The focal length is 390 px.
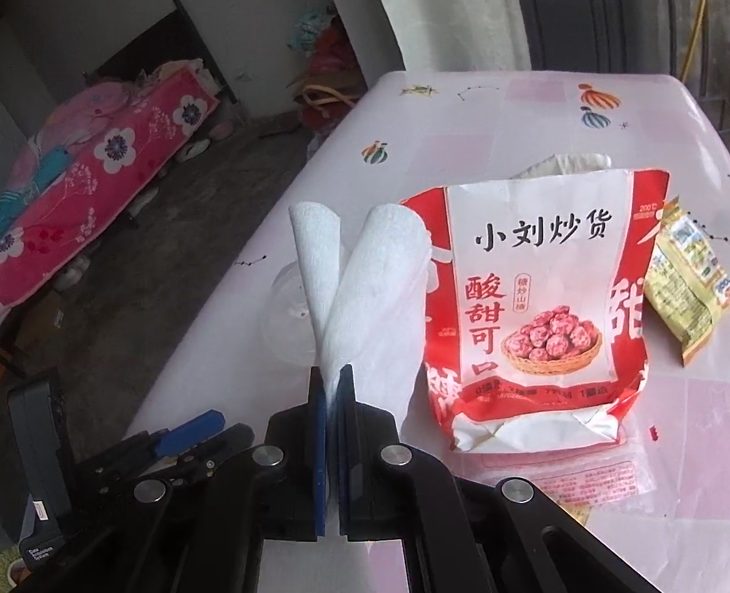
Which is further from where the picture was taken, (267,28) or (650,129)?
(267,28)

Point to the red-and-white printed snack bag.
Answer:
(538, 306)

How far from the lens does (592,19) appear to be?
598 mm

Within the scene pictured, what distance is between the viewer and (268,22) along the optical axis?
151.3 cm

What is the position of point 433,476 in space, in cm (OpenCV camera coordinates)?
(1.5, 3.7, 7.3)

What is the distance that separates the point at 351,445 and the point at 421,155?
1.226 ft

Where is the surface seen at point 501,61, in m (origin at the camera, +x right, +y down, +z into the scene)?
(0.326, -0.535, 0.728)

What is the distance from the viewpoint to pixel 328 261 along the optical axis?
13.5 centimetres

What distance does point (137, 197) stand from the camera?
1815mm

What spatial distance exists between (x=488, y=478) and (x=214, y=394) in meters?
0.21

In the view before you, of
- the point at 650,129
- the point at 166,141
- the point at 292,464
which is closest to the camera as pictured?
the point at 292,464

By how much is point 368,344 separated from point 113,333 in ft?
4.89

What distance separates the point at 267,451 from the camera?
7.9 cm

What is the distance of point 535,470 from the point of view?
18.2cm

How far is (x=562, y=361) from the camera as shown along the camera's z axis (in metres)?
0.20

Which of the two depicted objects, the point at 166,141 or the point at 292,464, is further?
the point at 166,141

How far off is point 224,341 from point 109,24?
296.4 cm

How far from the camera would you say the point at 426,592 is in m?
0.05
